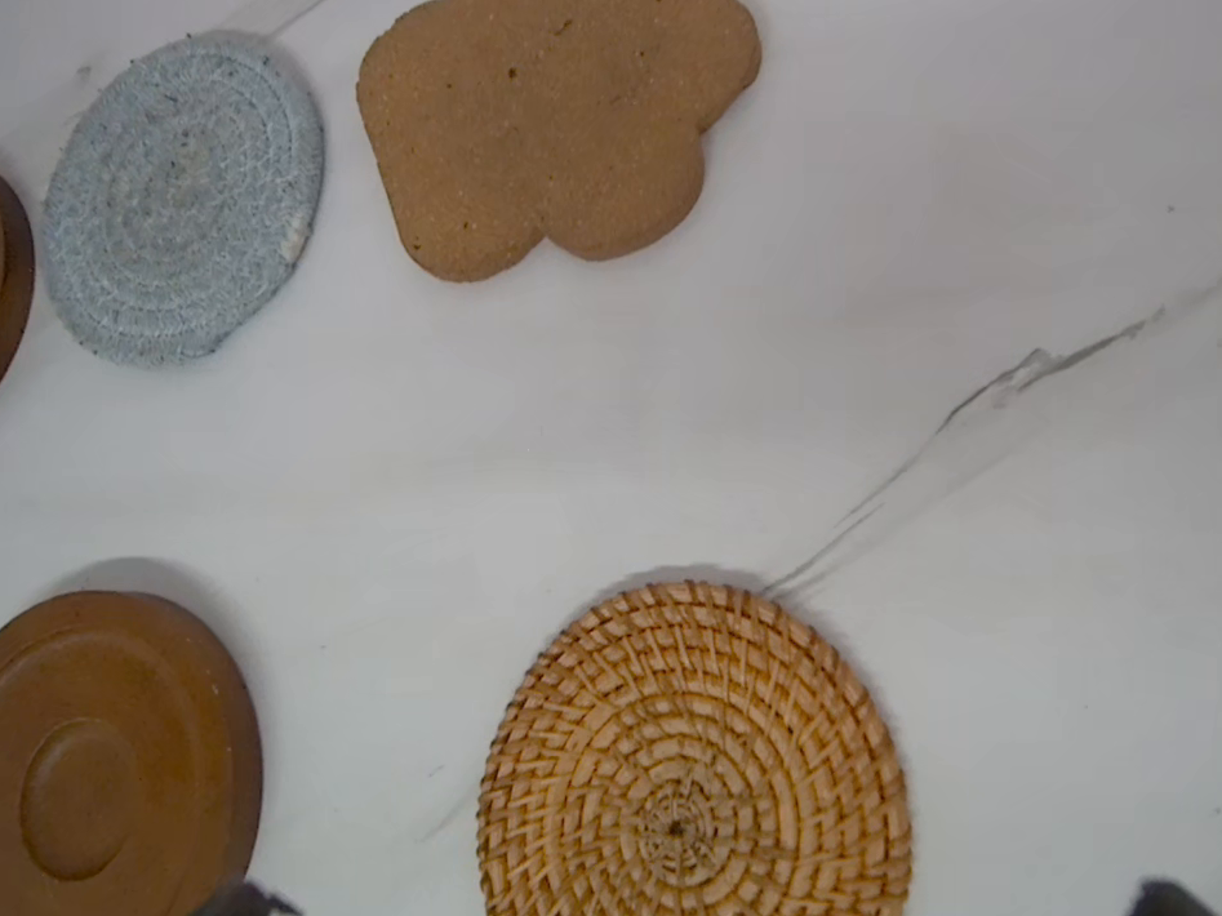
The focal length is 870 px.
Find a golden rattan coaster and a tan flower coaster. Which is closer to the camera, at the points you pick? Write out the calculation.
Golden rattan coaster: at (691, 786), depth ≈ 21.3 cm
Tan flower coaster: at (545, 92), depth ≈ 25.7 cm
Depths: 21.3 < 25.7
Closer to the camera: golden rattan coaster
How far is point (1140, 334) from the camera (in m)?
0.21
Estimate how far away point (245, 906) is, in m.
0.09
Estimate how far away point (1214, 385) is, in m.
0.21
